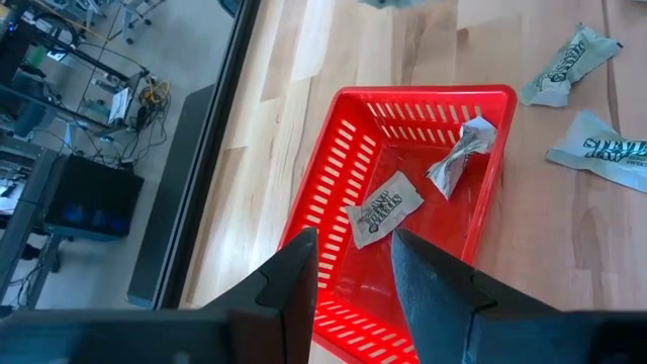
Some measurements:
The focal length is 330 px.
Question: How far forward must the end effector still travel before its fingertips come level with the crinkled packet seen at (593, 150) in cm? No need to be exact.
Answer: 7

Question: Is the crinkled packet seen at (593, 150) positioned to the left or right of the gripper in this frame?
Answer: right

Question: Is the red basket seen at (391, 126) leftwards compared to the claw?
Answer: Nope.

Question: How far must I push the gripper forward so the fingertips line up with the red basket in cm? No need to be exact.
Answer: 14

